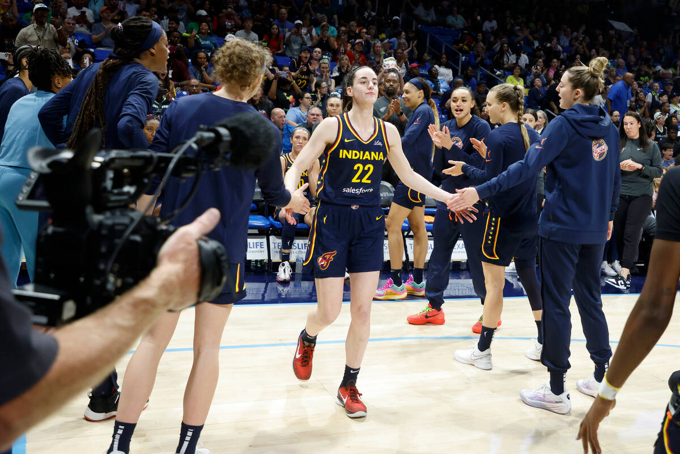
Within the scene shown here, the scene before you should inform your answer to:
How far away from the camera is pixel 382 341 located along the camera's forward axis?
16.4 ft

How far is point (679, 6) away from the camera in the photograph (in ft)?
70.6

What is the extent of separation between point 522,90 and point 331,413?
9.25ft

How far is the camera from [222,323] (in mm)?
2695

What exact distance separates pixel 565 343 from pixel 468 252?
155 centimetres

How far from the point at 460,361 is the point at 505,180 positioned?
5.22 ft

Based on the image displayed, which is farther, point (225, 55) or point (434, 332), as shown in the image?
point (434, 332)

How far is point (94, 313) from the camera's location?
1010 millimetres

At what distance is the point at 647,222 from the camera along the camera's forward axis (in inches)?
336

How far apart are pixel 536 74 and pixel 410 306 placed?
1070 cm

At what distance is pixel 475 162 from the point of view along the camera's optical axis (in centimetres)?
545

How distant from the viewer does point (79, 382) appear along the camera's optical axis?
967mm

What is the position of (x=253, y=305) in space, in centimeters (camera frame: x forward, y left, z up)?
(596, 88, -79)

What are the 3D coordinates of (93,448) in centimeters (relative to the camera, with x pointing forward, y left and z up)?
(304, 127, -114)

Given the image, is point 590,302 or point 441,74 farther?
point 441,74

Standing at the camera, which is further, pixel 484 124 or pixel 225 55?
pixel 484 124

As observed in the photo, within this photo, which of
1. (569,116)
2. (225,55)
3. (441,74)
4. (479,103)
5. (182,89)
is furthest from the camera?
(441,74)

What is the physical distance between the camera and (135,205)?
2.85 metres

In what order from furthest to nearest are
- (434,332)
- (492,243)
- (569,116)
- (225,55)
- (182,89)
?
(182,89)
(434,332)
(492,243)
(569,116)
(225,55)

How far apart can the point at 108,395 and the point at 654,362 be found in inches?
164

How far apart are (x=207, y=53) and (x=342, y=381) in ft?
27.3

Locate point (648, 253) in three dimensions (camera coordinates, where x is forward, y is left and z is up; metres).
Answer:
(8.86, -4.65, -0.40)

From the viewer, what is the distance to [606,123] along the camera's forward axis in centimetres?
367
